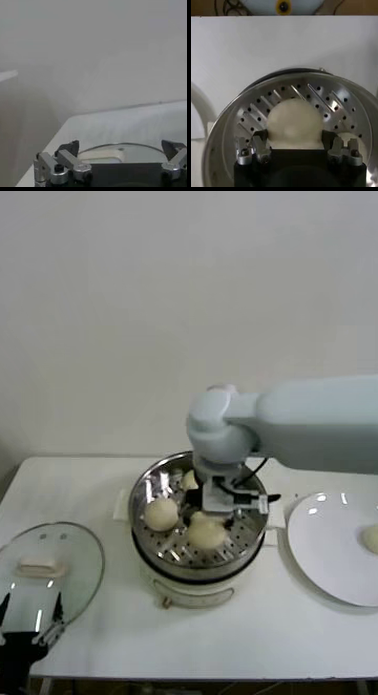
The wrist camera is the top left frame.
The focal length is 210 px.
**Checking: how far is point [177, 16] from my camera right now?
[A] 618 millimetres
[B] 390 millimetres**
[A] 618 millimetres

**Please report the distance between the lens and point [43, 145].
[A] 843 millimetres
[B] 499 millimetres**
[A] 843 millimetres

**What is the depth value of point [89, 26]?
[A] 2167 millimetres
[B] 1214 millimetres
[C] 381 millimetres
[D] 680 millimetres**
[D] 680 millimetres

